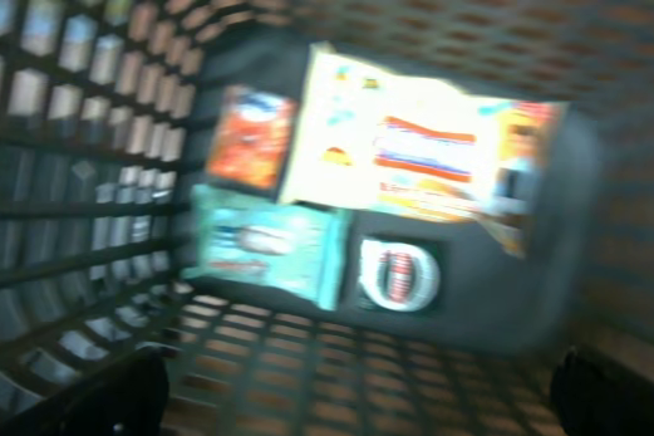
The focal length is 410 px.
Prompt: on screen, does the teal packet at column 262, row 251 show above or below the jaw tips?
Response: above

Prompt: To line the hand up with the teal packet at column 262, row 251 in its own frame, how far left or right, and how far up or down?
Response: 7.7 centimetres to the left, 9.1 centimetres down

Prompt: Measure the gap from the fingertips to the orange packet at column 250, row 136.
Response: 26.8 centimetres

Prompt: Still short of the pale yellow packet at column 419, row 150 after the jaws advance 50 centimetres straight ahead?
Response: no

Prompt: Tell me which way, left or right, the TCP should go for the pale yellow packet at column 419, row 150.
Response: right

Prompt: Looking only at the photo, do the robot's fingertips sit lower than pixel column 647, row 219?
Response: yes

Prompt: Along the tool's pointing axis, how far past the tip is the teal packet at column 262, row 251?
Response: 21.6 centimetres

